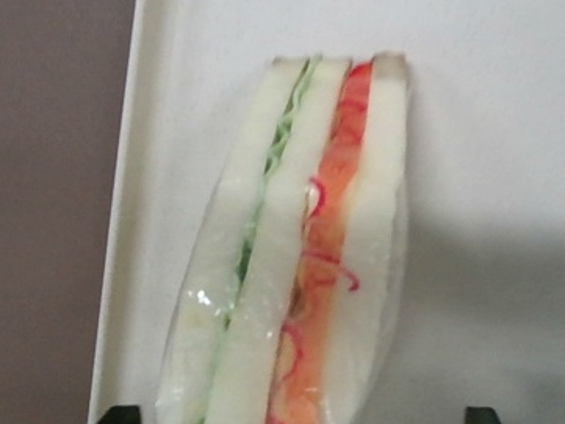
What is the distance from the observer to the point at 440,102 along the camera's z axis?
20.2cm

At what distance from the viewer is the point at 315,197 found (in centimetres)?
15.8

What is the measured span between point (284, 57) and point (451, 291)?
0.101 meters

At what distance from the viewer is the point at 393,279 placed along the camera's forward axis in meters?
0.150

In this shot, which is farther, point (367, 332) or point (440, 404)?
point (440, 404)

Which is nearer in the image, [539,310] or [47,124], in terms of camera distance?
[539,310]

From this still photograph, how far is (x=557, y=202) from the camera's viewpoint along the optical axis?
19.8cm

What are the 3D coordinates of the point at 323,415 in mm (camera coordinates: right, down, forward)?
(9, 44, 130)

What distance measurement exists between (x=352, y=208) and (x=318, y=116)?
0.039m

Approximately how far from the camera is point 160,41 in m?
0.218

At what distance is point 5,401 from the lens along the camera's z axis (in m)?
0.260

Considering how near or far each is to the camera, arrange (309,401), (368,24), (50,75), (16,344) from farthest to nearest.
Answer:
1. (16,344)
2. (50,75)
3. (368,24)
4. (309,401)

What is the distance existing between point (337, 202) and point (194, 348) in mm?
51

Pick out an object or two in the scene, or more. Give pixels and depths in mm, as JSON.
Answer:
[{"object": "sandwich", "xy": [295, 298], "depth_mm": 143}]

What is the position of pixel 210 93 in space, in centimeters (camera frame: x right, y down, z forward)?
(-2.4, -4.2, 21.8)

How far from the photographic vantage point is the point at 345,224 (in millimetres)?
153

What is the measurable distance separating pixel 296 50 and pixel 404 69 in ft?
0.124

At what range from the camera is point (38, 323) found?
9.89 inches
